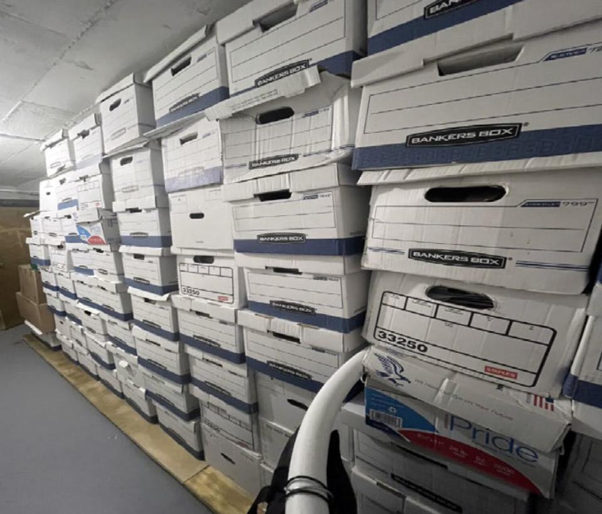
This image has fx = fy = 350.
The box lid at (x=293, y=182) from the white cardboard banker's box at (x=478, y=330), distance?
43.5 centimetres.

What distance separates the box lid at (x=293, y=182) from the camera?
71.6 centimetres.

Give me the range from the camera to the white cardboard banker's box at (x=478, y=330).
54.8 centimetres.

